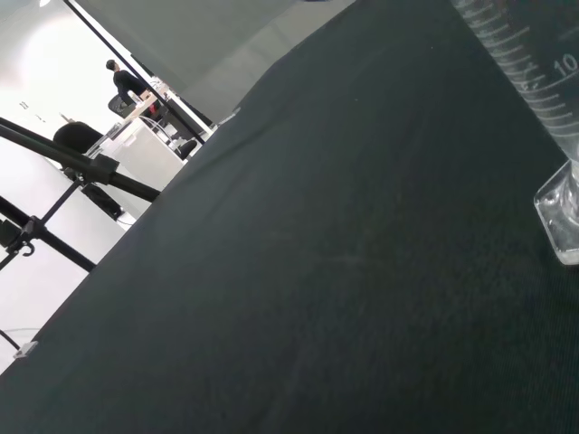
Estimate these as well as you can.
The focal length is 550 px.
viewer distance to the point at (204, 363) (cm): 27.0
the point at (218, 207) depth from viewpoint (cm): 47.7
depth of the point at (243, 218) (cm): 40.1
